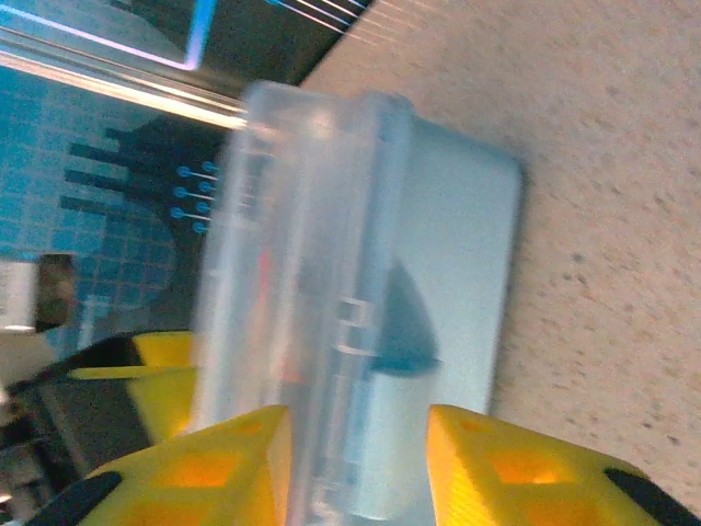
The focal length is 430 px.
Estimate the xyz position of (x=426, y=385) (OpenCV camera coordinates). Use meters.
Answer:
(0.029, 0.046, 0.166)

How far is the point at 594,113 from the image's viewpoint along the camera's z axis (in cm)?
17.9

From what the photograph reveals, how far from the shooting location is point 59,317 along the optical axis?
227mm

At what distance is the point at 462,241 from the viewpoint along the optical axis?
0.183 meters

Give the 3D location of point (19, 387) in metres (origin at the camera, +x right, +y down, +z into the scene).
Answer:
(-0.164, 0.059, 0.209)

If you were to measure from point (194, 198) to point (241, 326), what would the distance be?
0.650m

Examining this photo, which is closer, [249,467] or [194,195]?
[249,467]

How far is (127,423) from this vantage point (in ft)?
0.605

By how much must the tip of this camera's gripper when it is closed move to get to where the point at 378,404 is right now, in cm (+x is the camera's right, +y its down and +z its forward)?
(0.8, 1.6, 6.5)

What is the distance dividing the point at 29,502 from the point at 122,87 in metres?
0.671

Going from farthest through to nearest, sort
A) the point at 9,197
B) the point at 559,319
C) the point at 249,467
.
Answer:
the point at 9,197
the point at 559,319
the point at 249,467

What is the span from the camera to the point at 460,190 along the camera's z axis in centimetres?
18.2

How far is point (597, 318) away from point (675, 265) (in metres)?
0.033

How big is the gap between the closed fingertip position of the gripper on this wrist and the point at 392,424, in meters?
0.072

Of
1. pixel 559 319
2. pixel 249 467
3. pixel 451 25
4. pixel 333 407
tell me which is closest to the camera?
pixel 249 467

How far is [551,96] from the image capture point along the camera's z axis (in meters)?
0.200

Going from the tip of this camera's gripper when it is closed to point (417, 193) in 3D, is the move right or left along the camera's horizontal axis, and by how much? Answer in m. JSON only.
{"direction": "right", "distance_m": 0.025}

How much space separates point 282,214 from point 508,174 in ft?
0.344

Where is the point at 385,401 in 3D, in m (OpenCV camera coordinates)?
(0.012, 0.049, 0.158)

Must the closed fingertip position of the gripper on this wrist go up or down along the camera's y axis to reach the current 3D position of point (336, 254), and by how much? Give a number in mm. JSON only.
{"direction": "up", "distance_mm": 39}

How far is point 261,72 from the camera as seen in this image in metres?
0.632

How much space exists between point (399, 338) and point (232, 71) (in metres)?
0.607

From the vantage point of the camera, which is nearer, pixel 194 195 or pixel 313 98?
pixel 313 98

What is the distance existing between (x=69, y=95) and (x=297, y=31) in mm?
412

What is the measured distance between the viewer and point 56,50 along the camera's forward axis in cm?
63.9

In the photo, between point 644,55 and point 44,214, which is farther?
point 44,214

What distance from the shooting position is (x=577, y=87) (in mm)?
188
